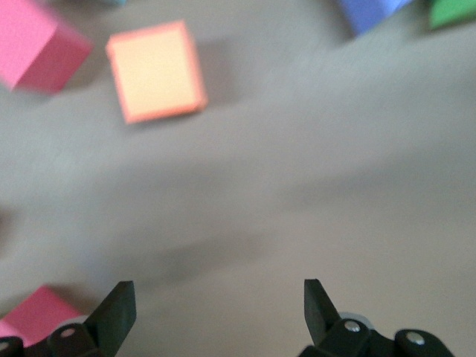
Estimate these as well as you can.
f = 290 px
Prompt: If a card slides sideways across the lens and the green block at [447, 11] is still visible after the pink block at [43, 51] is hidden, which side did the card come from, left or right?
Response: Left

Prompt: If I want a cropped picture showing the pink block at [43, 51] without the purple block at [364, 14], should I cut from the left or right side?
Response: Right

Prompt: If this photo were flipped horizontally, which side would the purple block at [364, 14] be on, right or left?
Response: Left

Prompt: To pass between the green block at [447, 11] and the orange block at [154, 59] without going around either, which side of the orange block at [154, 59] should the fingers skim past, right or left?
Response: Right

